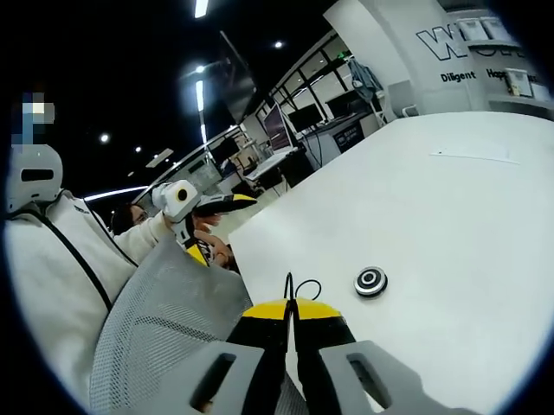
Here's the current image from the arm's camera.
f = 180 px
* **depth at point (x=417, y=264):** 19cm
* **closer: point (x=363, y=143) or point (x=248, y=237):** point (x=248, y=237)
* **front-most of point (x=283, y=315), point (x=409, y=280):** point (x=283, y=315)
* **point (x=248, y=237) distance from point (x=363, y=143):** 67cm
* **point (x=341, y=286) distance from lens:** 24cm
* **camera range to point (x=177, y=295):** 22cm
